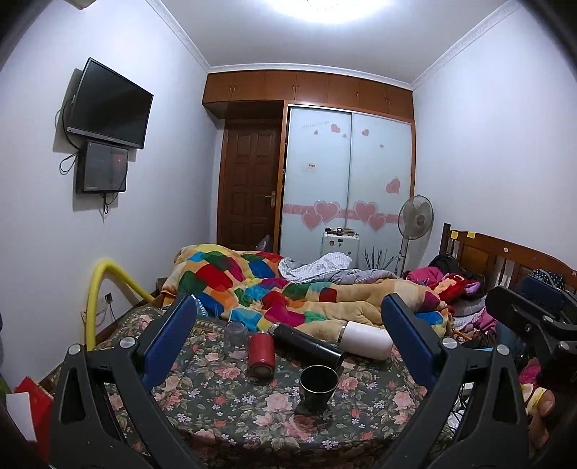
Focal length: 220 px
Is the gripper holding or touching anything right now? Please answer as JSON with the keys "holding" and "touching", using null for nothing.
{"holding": null, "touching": null}

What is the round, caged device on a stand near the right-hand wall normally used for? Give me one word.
Cooling

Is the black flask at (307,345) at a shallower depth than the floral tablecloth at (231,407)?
No.

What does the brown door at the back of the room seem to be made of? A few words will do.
Dark brown wood

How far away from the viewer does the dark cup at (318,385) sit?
About 0.36 m.

